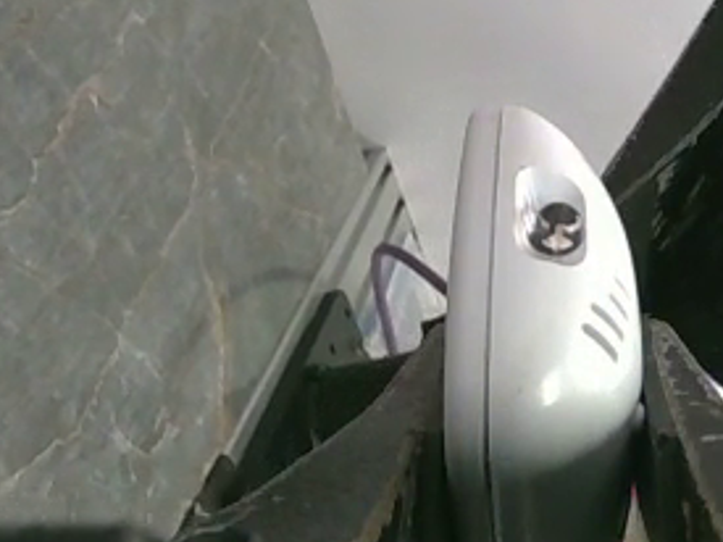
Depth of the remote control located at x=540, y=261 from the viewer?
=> 96 millimetres
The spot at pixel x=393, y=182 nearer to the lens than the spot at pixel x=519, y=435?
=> no
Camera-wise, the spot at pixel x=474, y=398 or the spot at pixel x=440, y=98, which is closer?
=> the spot at pixel x=474, y=398
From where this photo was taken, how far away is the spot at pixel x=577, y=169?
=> 106 millimetres
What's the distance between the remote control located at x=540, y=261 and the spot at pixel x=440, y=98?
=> 680 millimetres
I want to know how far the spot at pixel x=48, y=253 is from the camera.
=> 375 millimetres
